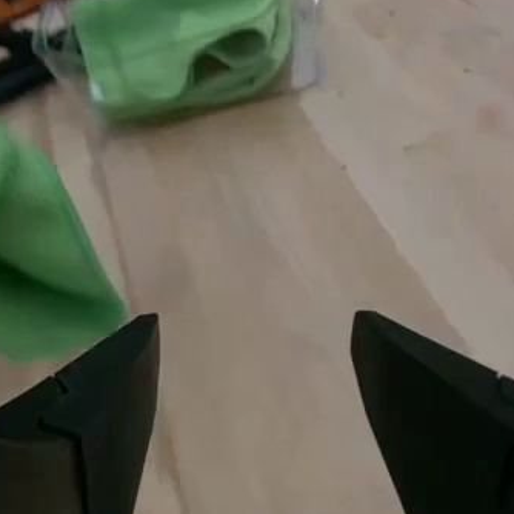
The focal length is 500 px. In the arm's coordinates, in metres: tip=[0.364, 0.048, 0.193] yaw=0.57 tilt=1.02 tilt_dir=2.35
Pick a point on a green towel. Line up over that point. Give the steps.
Green towel: at (185, 34)
Going straight down, the gripper lands at: (345, 494)
Gap right in the picture ≈ -0.076 m
Gap up in the picture ≈ 0.356 m
Picture right, in the arm's axes = (cos(yaw), sin(yaw)) = (cos(0.57), sin(0.57)) = (0.842, 0.540)
Picture up, in the arm's axes = (-sin(yaw), cos(yaw)) = (-0.540, 0.842)
Move = gap right × picture right + gap up × picture up = -0.076 × (0.842, 0.540) + 0.356 × (-0.540, 0.842) = (-0.256, 0.259) m
Target = tip + move = (0.364, 0.048) + (-0.256, 0.259) = (0.108, 0.307) m
Length of the move = √((-0.256)² + 0.259²) = 0.364 m
Lined up before moving (within 0.02 m)? 0.364 ≥ 0.02, so no
